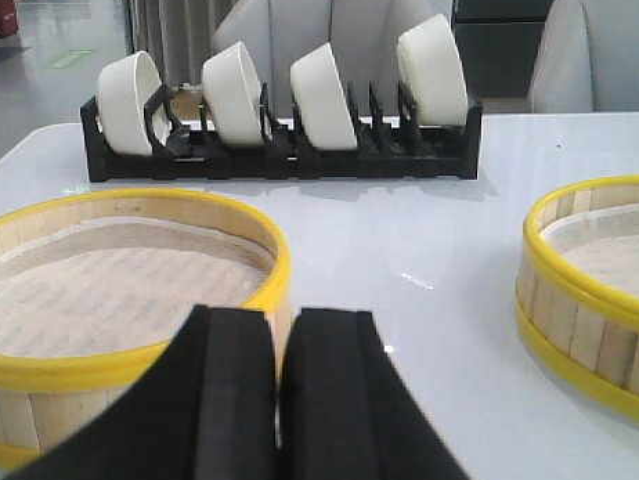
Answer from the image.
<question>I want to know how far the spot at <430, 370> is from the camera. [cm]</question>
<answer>The estimated depth of the spot at <430, 370> from the camera is 42.1 centimeters.</answer>
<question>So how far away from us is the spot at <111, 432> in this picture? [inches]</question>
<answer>The spot at <111, 432> is at a depth of 3.1 inches.</answer>
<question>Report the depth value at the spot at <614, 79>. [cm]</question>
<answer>Looking through the camera, the spot at <614, 79> is about 103.5 centimeters away.</answer>
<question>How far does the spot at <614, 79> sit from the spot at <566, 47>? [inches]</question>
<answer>The distance from the spot at <566, 47> to the spot at <614, 79> is 3.8 inches.</answer>
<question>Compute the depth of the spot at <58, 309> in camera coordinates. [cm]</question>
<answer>In this image, the depth of the spot at <58, 309> is roughly 43.2 centimeters.</answer>
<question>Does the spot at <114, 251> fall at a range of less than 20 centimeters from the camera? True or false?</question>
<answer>False</answer>
